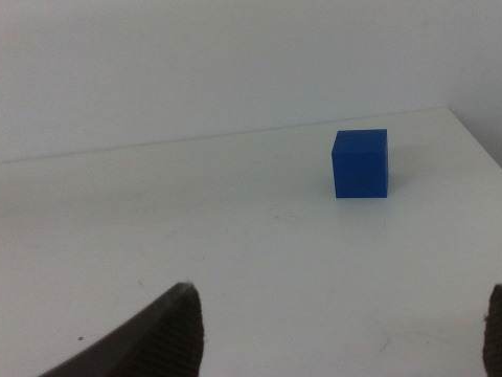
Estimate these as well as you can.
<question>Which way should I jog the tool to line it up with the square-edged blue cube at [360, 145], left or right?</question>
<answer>Right</answer>
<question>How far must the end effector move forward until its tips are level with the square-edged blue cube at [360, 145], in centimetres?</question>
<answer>32.6 centimetres</answer>
